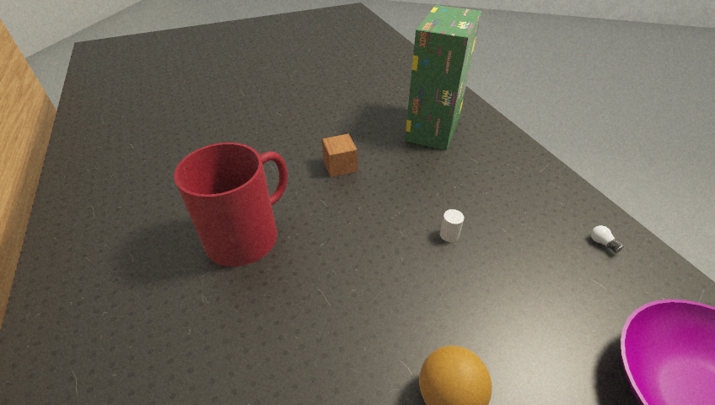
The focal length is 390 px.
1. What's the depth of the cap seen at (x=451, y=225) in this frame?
440 mm
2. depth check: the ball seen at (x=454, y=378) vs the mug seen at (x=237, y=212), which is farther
the mug
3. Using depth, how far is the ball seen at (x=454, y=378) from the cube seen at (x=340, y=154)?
315 mm
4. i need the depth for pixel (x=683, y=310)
362 mm
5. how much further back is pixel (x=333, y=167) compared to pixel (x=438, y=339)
159 mm
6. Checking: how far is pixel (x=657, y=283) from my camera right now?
417 mm
